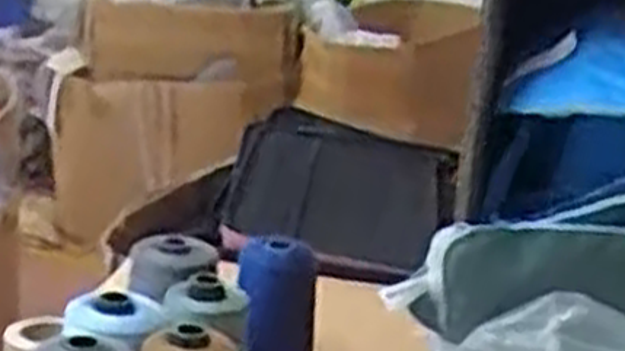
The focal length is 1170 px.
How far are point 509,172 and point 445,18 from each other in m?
2.032

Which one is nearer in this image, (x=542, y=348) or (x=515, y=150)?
(x=542, y=348)

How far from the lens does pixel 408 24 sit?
286.4 cm

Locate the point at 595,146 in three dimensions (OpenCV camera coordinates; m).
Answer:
(0.171, -0.018, 0.698)

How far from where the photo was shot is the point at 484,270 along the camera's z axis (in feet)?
2.041

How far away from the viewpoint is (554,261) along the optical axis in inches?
23.87

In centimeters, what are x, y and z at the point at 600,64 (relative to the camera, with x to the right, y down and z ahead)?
(18.0, -6.9, 72.1)

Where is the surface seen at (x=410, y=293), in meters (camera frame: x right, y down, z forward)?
(0.057, 0.068, 0.672)

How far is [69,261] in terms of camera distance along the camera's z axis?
2.904 metres

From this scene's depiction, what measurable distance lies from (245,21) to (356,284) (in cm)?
174.0

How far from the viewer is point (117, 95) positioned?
2.725 meters

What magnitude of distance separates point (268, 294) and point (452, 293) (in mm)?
333

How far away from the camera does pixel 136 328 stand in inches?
30.53

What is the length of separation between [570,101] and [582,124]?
0.053ft

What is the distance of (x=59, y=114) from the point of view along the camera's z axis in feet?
9.022

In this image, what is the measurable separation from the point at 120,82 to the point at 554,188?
206.7 centimetres

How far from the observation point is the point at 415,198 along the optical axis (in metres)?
1.491

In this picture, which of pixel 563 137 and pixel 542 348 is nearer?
pixel 542 348

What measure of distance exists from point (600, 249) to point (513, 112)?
5.50 inches

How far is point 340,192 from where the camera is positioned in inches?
61.29
